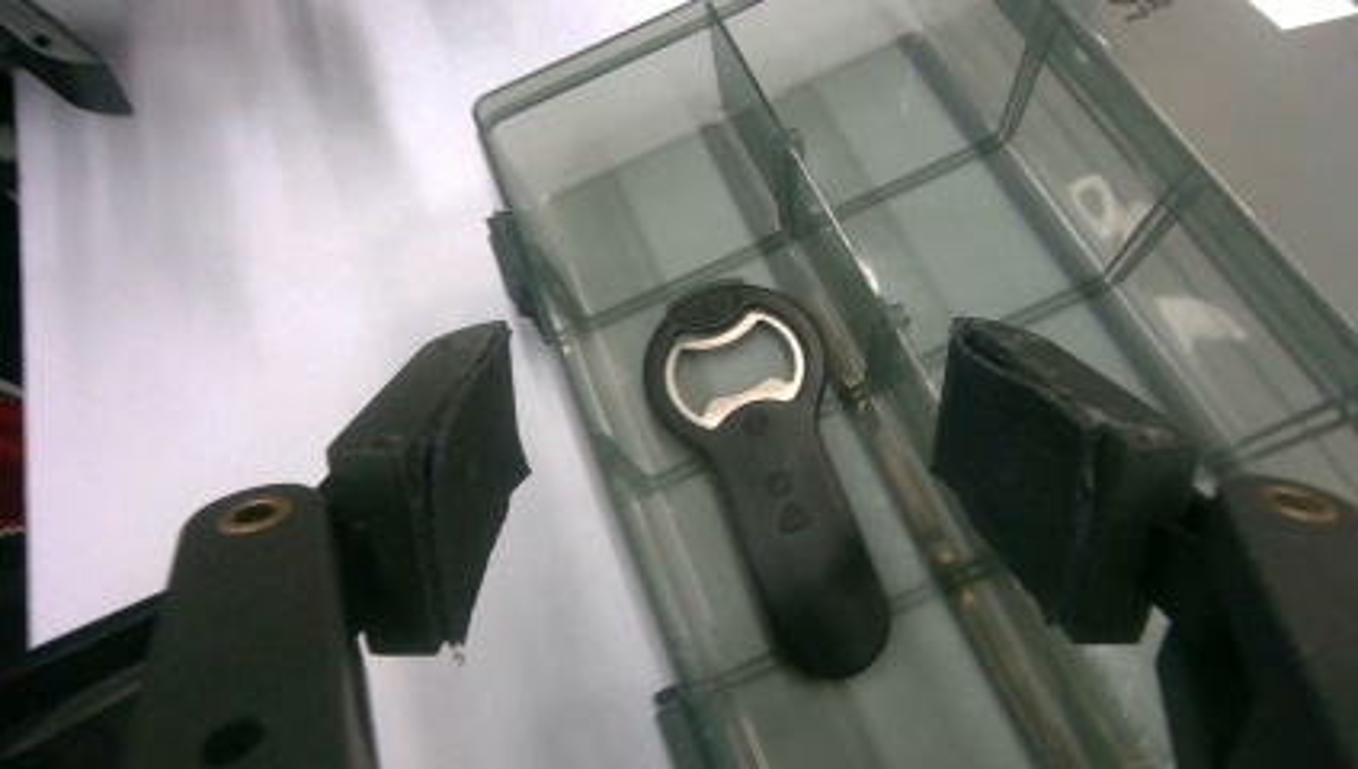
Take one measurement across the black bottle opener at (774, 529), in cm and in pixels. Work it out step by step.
Physical size: about 9.5 cm
Opposite edges: (713, 290), (812, 675)
Apparent size = sqrt((812 - 713)^2 + (675 - 290)^2) = 398 px
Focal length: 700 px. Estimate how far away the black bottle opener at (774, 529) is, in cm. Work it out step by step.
Depth = focal length * physical size / apparent size = 700 * 9.5 / 398 = 16.7 cm
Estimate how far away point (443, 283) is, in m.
0.209
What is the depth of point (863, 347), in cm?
17.3
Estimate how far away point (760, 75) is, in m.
0.214
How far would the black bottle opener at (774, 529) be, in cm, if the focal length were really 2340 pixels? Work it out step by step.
Depth = focal length * physical size / apparent size = 2340 * 9.5 / 398 = 55.9 cm
